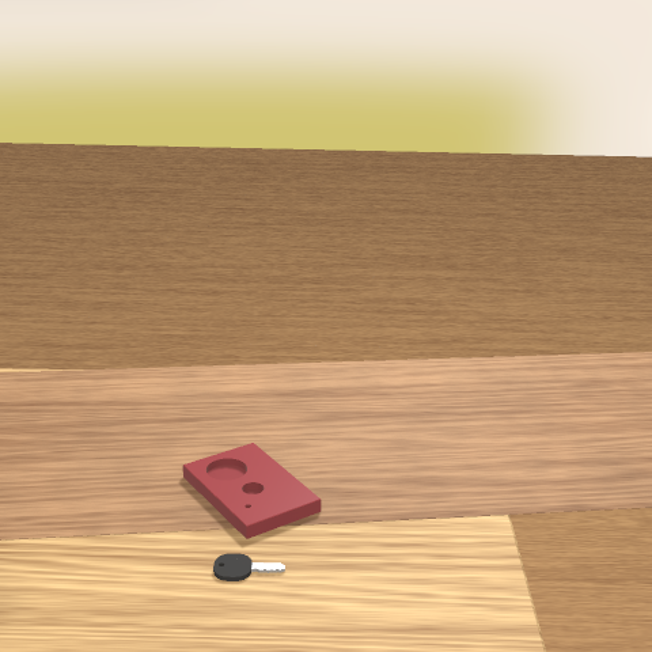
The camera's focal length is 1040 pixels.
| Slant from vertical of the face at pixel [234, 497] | 90° |
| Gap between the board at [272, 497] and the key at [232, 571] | 2cm |
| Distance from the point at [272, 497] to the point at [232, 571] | 8cm |
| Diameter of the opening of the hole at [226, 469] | 3cm |
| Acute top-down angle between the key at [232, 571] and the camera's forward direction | 89° |
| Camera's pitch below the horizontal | 24° |
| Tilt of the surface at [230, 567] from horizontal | 1° |
